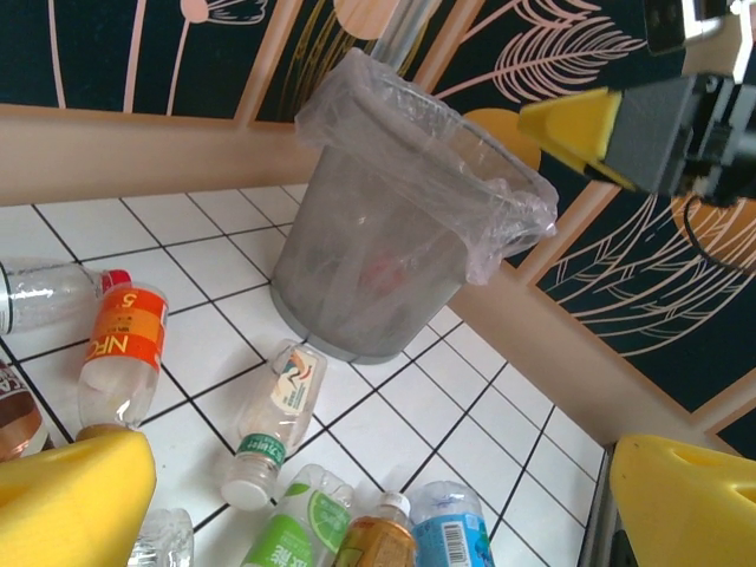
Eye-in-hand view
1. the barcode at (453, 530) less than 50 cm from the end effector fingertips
yes
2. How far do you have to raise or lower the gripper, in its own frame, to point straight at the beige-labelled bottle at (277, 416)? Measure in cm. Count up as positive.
-21.1
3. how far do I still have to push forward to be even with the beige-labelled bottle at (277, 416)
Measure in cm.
24.6
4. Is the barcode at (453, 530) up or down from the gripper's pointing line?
down
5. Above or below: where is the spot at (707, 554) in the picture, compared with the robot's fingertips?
below
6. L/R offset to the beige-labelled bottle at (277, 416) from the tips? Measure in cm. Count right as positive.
-8.9
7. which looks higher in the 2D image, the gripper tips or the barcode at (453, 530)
the gripper tips
